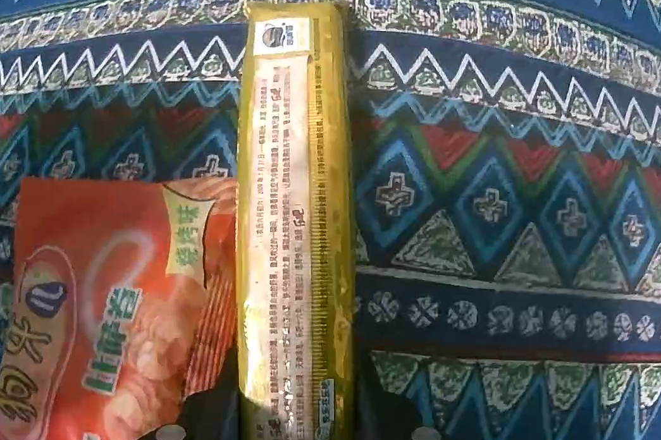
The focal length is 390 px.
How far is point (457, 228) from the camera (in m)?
0.132
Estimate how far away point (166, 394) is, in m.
0.104
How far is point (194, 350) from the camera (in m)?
0.111
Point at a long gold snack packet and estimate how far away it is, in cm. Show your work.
Location: (295, 261)
Edge pixels: (238, 302), (353, 302)
Span in pixels = 353 - 238 = 115 px
True span ~ 3.0 cm
Depth = focal length * true span / span in pixels = 390 * 3.0 / 115 = 10.2 cm
